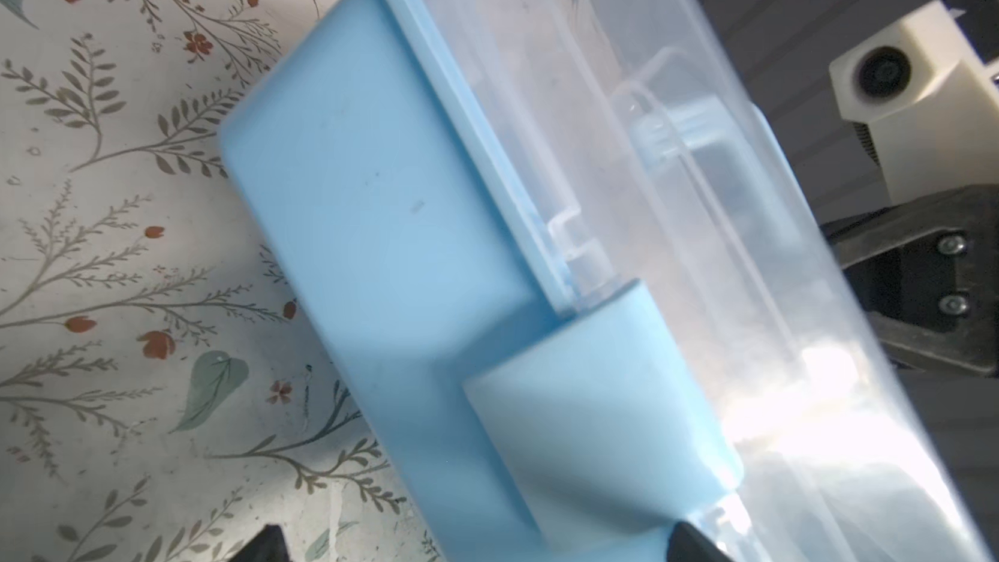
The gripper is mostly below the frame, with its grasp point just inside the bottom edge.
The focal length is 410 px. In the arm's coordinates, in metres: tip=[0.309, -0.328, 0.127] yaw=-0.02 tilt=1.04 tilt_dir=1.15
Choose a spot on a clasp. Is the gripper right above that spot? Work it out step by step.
Clasp: at (591, 430)
Going straight down, the gripper lands at: (330, 540)
Error right in the image ~ 0.014 m
Error up in the image ~ 0.022 m
Image right, in the arm's axes = (cos(yaw), sin(yaw)) = (cos(-0.02), sin(-0.02)) = (1.000, -0.020)
Image up, in the arm's axes = (-sin(yaw), cos(yaw)) = (0.020, 1.000)
Move = error right * image right + error up * image up = 0.014 * (1.000, -0.020) + 0.022 * (0.020, 1.000) = (0.014, 0.022) m
Goal = tip + move = (0.309, -0.328) + (0.014, 0.022) = (0.323, -0.306) m
Distance to move = sqrt(0.014**2 + 0.022**2) = 0.026 m
Lined up (within 0.02 m)? 0.026 >= 0.02, so no
